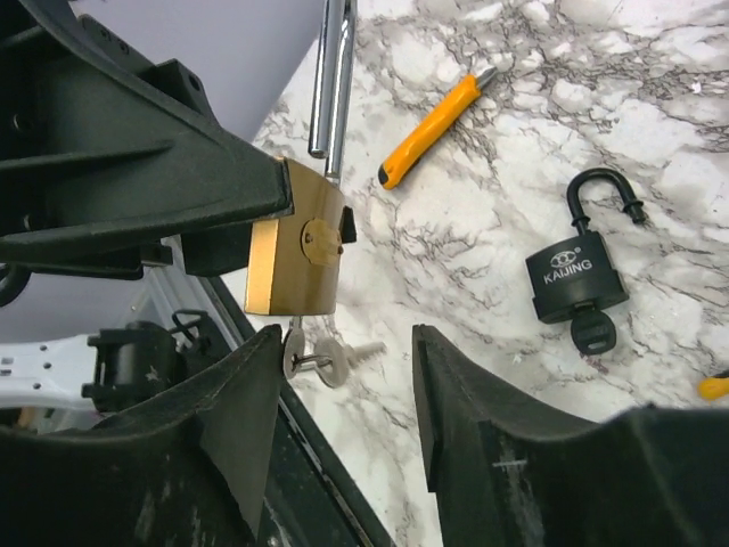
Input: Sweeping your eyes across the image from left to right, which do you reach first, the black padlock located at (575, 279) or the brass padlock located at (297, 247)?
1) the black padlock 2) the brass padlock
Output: 2
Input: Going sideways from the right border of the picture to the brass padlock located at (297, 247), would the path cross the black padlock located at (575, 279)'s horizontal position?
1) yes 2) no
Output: 1
